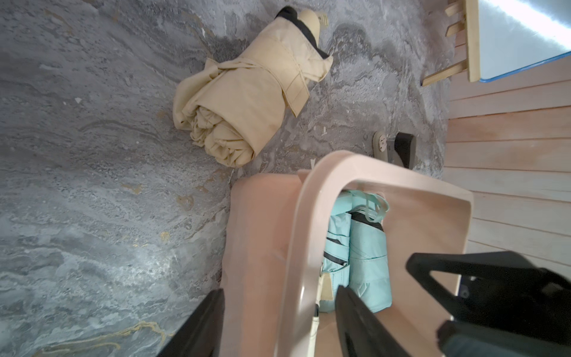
Operator: Approach-axis distance from fingertips to the beige umbrella, please. Use inches.
Robot: 3.7 in.
Operator: Where does the beige umbrella lie vertically with respect to the gripper's line of approach, according to the wrist camera, in inches?
Robot: Up by 2.8 in.
Operator: Tell me the sideways offset of the beige umbrella relative to the end effector. Use inches.
Robot: Left by 1.4 in.
